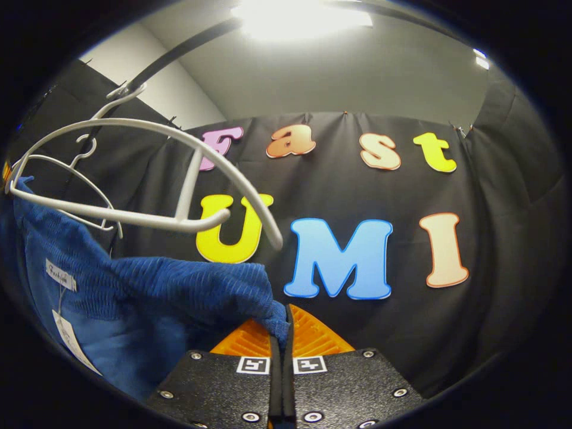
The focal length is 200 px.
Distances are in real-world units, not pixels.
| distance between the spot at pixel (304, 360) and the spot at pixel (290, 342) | 2.1 centimeters |
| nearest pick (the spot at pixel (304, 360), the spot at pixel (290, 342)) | the spot at pixel (304, 360) |
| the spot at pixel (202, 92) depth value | 179.4 centimeters |
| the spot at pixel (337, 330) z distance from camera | 48.3 centimeters |
